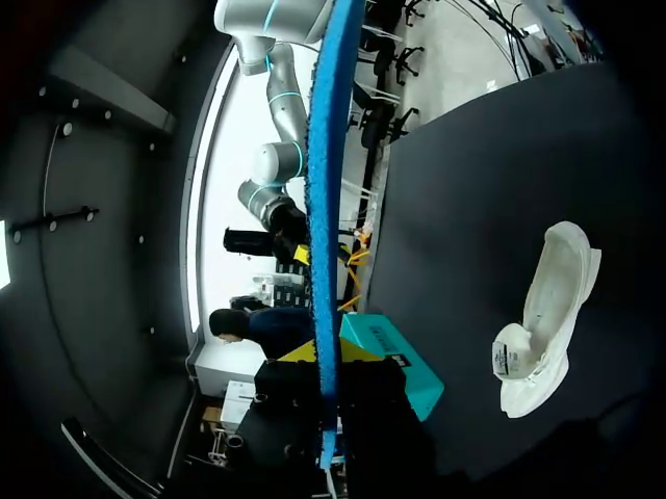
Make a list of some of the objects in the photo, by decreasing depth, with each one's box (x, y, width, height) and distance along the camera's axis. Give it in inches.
- white cardboard box: [225, 380, 31, 22]; 105.8 in
- white cardboard box: [221, 399, 30, 32]; 88.4 in
- black office chair: [349, 83, 70, 67]; 75.9 in
- teal box: [340, 314, 103, 107]; 24.7 in

